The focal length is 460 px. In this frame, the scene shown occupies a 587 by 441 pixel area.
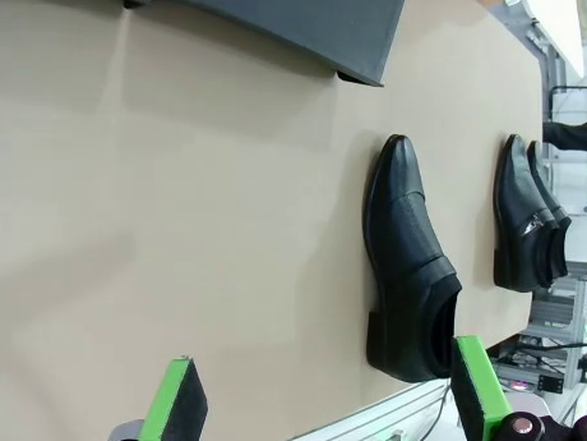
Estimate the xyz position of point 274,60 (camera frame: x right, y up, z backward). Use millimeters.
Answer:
(-18, 143, -399)

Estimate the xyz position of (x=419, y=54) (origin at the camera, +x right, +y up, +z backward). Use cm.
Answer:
(15.9, 21.4, -55.6)

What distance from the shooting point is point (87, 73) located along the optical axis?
0.287 m

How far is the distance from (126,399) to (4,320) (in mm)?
113

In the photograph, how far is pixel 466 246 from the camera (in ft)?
2.210

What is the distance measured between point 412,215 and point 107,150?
0.308m

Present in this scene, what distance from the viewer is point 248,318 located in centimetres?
39.7

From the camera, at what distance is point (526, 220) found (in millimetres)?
704

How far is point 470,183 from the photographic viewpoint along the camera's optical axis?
26.32 inches

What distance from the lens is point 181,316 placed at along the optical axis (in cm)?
35.3

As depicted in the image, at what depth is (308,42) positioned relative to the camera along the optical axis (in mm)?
337

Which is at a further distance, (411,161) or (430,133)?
(430,133)

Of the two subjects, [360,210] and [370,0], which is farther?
[360,210]

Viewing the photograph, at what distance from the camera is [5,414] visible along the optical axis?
0.255m

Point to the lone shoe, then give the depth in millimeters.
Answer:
(410, 261), 462 millimeters

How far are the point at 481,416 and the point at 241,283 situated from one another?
0.304 m

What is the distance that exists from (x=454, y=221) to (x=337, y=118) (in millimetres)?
285

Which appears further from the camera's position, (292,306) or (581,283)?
(581,283)
